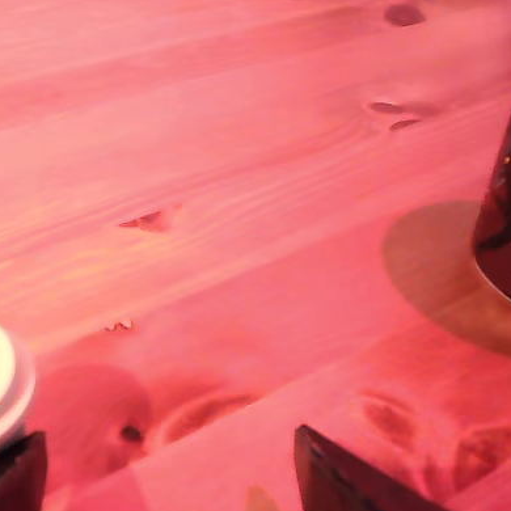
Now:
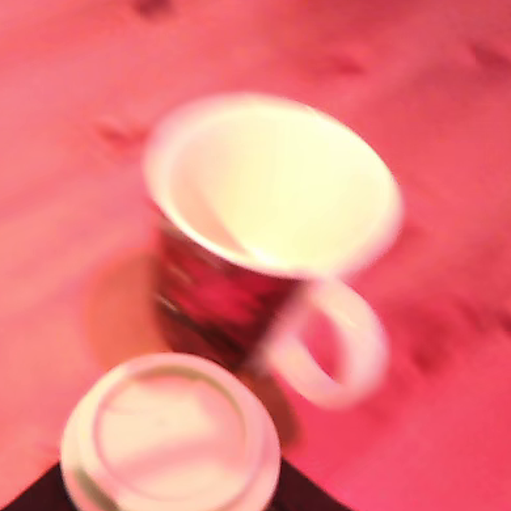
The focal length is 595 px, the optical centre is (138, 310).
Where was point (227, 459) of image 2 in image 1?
moved
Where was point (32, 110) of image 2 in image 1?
[294, 88]
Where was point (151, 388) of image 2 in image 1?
moved
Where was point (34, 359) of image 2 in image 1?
[332, 296]
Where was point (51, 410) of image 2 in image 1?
[364, 349]
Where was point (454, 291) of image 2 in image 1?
out of view
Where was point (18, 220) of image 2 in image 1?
[293, 172]
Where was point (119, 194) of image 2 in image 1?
[407, 156]
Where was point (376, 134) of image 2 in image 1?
out of view
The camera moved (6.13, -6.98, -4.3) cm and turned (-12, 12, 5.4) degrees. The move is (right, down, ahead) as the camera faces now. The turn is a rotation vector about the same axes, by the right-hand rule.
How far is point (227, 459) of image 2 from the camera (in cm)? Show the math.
Match in image 1: it moved, so can't triangulate
Estimated depth ≈ 9.2 cm
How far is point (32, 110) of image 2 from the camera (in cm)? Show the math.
Match in image 1: (294, 88)
Lens distortion: small
Without the rotation = (294, 88) rotated by (12, -12, -5.4) degrees = (146, -68)
Parallax in y = -68 - 110 = -178 px
Pixels from centre = -68 - 310 = -378 px
Depth = (focal length * move down - pixels from centre * move ahead) / parallax = (595 * (-6.98) - (-378) * (-4.3)) / (-178) = (-4153.1 - 1625.4) / (-178) = -5778.5 / (-178) = 32.5 cm
